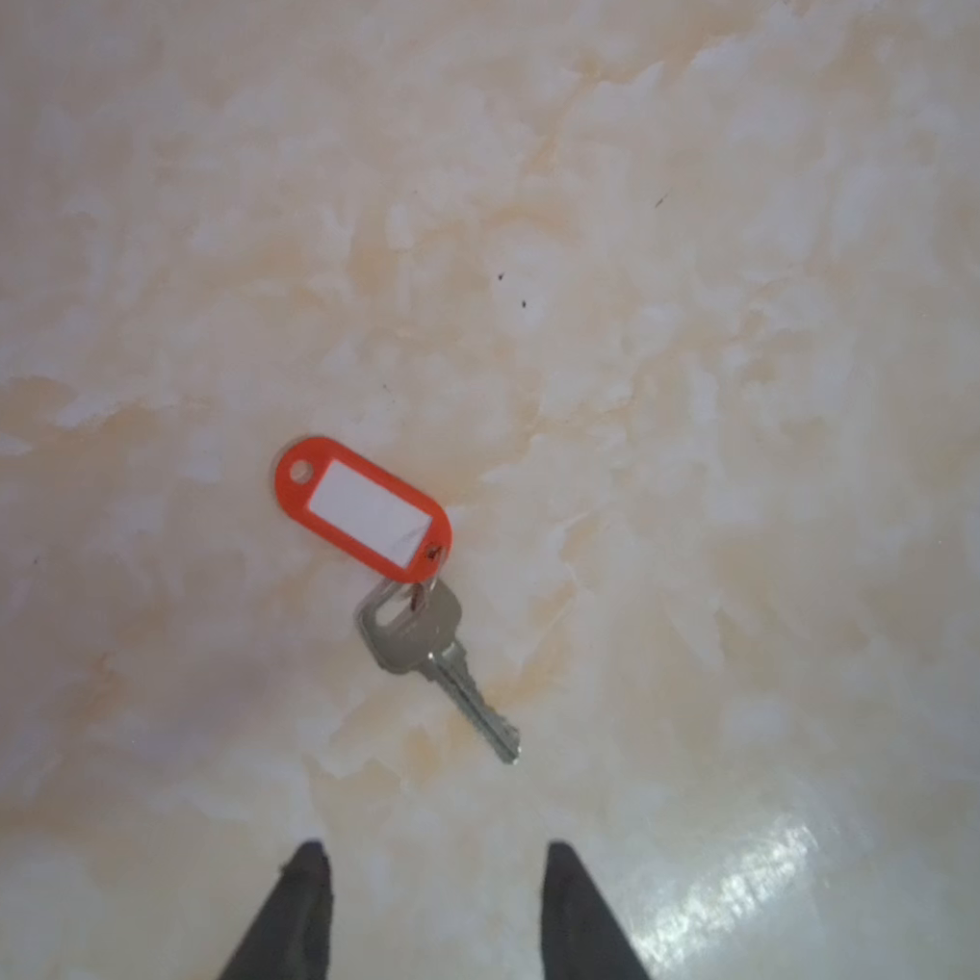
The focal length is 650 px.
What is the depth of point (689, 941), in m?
0.162
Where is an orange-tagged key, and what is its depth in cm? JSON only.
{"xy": [355, 503], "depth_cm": 16.7}
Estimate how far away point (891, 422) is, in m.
0.175
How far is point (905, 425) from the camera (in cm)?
17.5
